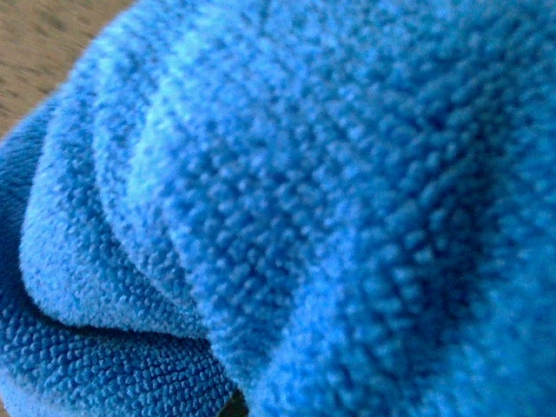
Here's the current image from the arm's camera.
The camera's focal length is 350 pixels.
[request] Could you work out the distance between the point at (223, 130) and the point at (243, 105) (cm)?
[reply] 0.5 cm
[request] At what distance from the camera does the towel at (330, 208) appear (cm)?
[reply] 5.7 cm
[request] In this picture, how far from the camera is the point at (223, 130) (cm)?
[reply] 5.8 cm
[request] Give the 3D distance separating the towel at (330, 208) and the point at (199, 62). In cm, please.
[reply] 3.5 cm
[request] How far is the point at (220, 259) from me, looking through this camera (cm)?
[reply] 6.1 cm
